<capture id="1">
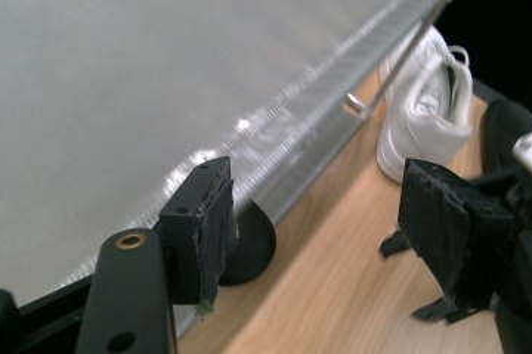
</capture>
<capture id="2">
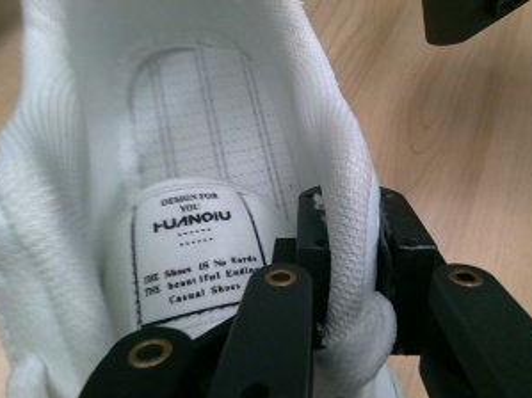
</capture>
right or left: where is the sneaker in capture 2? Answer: left
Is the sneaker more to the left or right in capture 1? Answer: right
